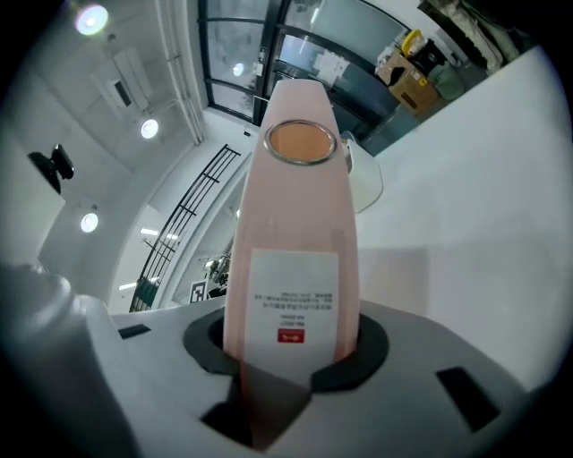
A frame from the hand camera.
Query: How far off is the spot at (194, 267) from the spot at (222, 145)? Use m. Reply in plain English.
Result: Straight-line distance, the spot at (222, 145) to the spot at (194, 267): 4.46 m.
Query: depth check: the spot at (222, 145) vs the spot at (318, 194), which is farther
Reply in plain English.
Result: Looking at the spot at (222, 145) and the spot at (318, 194), the one further back is the spot at (222, 145).
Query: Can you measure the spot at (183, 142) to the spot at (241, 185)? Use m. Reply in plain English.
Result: The 3D distance between the spot at (183, 142) and the spot at (241, 185) comes to 2.86 m.
